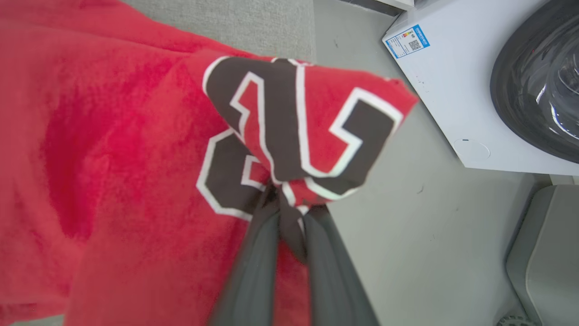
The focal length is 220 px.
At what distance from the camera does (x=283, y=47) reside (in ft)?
0.607

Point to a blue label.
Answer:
(405,40)

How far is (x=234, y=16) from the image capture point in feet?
0.545

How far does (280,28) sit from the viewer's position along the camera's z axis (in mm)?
184

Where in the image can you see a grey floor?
(407, 227)

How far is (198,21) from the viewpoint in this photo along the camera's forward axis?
15.4 centimetres

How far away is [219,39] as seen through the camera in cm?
16.1

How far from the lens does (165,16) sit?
0.145 m

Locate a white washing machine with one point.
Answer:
(453, 90)

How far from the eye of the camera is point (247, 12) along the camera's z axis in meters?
0.171
